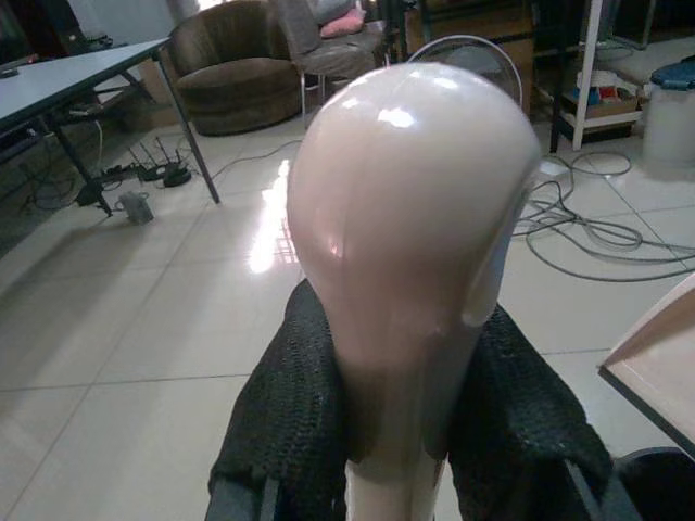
Q: Which object, the spot at pixel (316, 346) or the spot at pixel (621, 376), has more distance to the camera? Format: JSON
A: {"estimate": "spot at pixel (621, 376)"}
Q: What is the depth value of the spot at pixel (558, 219), in m? Format: JSON
A: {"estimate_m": 1.311}
Q: I'd like the distance from the camera to the spot at pixel (363, 407). Report lengths in m. Format: JSON
A: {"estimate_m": 0.067}
Q: I want to know how far the spot at pixel (363, 407) is from the spot at pixel (387, 391). Report lengths in m. Format: JSON
A: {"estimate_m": 0.007}
Q: Judging from the image, how far is the spot at pixel (621, 376) from the spot at pixel (671, 240), in m? Format: JSON
A: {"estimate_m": 0.843}
